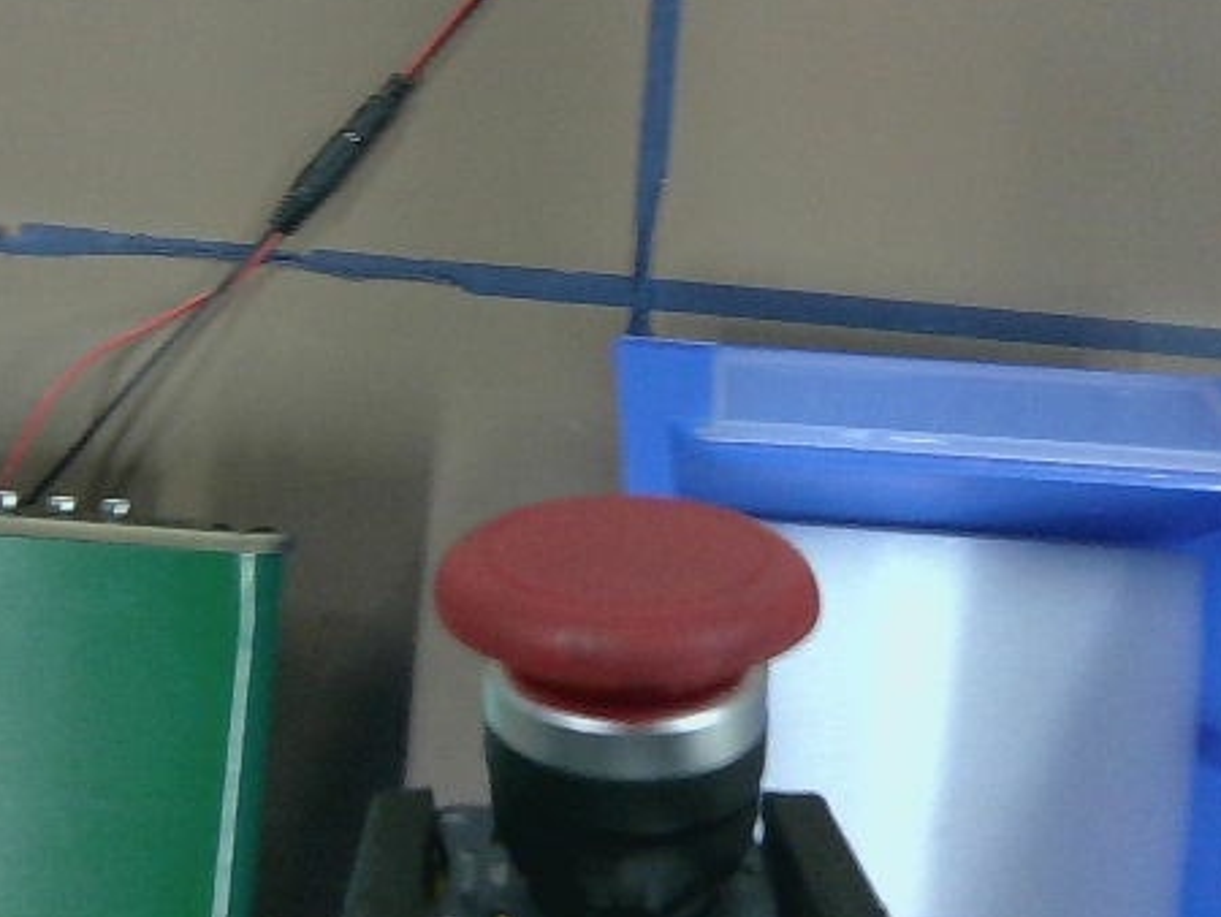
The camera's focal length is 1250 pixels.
Taking the red button as the reference, is the blue bin at 1219,470 closer or farther from the camera's point of view?
Answer:
Farther.
Is the red button less broad than 3 cm?
Answer:
No.
To reach the red button, which way would the blue bin at 1219,470 need to slide across the image, right or left?
Answer:
Left.
